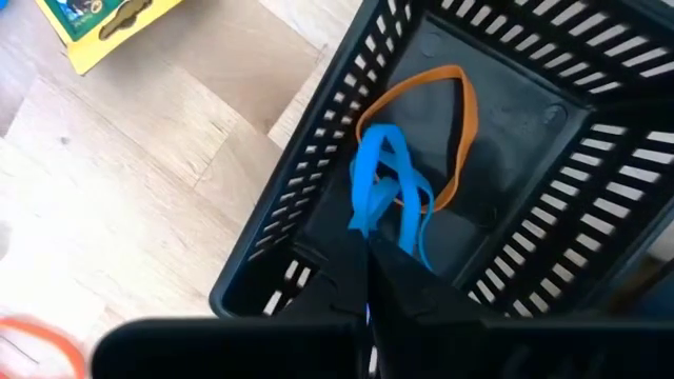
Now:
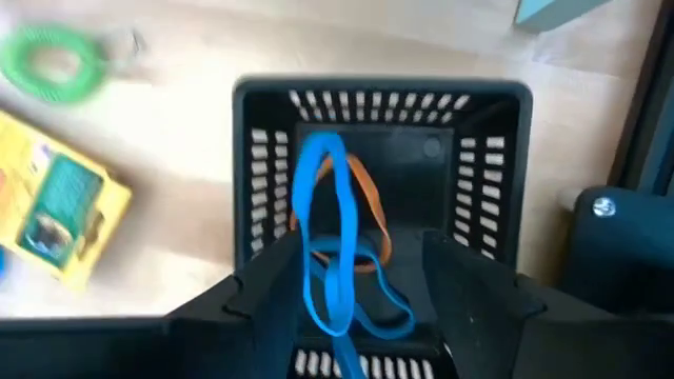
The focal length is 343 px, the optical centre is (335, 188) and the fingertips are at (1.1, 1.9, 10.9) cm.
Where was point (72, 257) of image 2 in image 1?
[92, 29]
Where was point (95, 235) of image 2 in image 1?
[133, 17]
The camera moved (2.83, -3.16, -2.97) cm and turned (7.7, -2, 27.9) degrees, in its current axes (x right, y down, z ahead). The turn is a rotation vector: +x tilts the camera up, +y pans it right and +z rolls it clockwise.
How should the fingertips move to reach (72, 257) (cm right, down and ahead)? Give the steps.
Same point in image 1: (92, 29)
Lens distortion: small
With the camera's turn undone = (92, 29) rotated by (-7.7, 2, -27.9) degrees = (83, 203)
Shift in y = 203 − 257 = -54 px
Pixels from centre = 203 − 188 = 15 px
Depth = (focal length × move down − pixels from centre × move ahead) / shift = (343 × (-3.16) − 15 × (-2.97)) / (-54) = (-1083.88 − (-44.55)) / (-54) = -1039.33 / (-54) = 19.2 cm
Right of the camera ≈ -14.9 cm
Down from the camera ≈ 4.0 cm
From the fingertips = (right, down, depth) − fingertips = (-14.9, 4.0, 19.2) − (1.1, 1.9, 10.9) = (-16.0, 2.1, 8.3) cm
Would the fingertips close on that exact spot? no
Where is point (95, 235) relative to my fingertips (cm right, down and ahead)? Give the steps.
Same point in image 1: (133, 17)
Lens distortion: small
With the camera's turn undone = (133, 17) rotated by (-7.7, 2, -27.9) degrees = (113, 175)
Shift in y = 175 − 235 = -60 px
Pixels from centre = 175 − 188 = -13 px
Depth = (focal length × move down − pixels from centre × move ahead) / shift = (343 × (-3.16) − (-13) × (-2.97)) / (-60) = (-1083.88 − 38.61) / (-60) = -1122.49 / (-60) = 18.7 cm
Right of the camera ≈ -13.3 cm
Down from the camera ≈ 2.6 cm
From the fingertips = (right, down, depth) − fingertips = (-13.3, 2.6, 18.7) − (1.1, 1.9, 10.9) = (-14.4, 0.7, 7.8) cm
Would the fingertips close on that exact spot? no
